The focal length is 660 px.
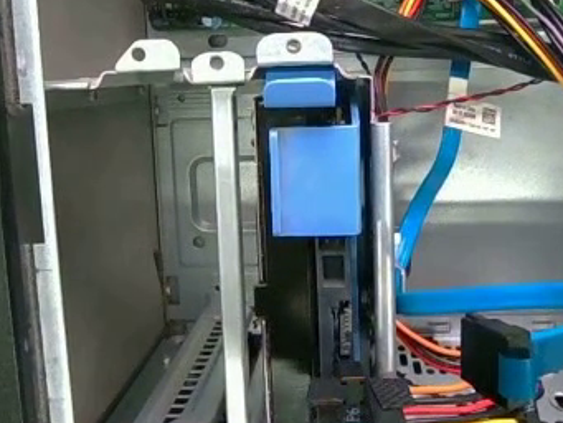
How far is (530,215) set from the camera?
0.31m

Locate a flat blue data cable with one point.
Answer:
[534,306]

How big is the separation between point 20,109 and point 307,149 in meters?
0.07

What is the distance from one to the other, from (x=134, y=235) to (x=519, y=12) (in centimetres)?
18.1

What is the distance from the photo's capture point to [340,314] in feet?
0.55

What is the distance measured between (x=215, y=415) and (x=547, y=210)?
0.596 ft

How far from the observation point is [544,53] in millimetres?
223

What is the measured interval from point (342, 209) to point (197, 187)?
168 mm

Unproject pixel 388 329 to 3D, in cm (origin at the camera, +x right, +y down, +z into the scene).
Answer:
(2.8, 3.0, 17.2)

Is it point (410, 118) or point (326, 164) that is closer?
point (326, 164)

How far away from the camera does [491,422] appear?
0.566ft

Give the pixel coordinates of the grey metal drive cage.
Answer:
[213, 245]

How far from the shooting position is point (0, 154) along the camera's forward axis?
144 mm

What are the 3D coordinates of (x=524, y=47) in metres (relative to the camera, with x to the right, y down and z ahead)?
(0.087, -0.059, 0.226)

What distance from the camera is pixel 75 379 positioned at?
0.686ft

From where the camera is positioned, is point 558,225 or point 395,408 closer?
point 395,408

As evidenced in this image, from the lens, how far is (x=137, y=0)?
10.85 inches

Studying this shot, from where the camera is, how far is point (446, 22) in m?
0.27
